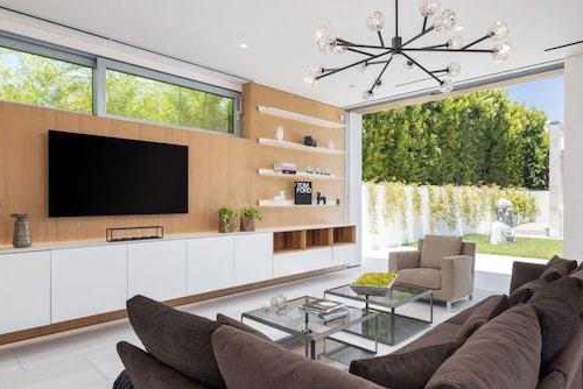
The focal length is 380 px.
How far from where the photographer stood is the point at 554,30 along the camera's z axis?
362 centimetres

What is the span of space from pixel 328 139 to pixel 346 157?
0.52 metres

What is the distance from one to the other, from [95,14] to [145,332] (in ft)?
10.1

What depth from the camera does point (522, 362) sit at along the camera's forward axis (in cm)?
106

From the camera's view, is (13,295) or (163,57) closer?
(13,295)

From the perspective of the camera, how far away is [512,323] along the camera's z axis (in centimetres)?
127

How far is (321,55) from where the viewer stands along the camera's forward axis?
431 cm

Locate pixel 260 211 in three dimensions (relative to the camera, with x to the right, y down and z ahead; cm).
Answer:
(-43, 24, 534)

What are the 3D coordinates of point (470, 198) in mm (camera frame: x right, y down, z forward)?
(4275, 107, 9155)

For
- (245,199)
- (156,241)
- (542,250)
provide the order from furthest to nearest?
(542,250) > (245,199) > (156,241)

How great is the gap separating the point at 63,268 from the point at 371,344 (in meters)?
2.69

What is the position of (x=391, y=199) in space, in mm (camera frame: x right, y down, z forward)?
(2268, 128, 8722)

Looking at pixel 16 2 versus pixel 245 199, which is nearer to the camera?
pixel 16 2

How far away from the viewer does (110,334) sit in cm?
352

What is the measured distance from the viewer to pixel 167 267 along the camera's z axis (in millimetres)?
3950

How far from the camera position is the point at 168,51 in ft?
13.9

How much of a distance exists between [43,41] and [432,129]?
31.5 ft

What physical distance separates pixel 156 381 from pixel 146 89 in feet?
12.6

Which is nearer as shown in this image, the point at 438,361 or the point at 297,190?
the point at 438,361

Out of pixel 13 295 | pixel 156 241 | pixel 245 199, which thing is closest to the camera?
pixel 13 295

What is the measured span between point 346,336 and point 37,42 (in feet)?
12.9

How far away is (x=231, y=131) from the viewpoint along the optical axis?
17.6 ft

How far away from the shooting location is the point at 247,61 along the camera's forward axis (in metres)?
4.52
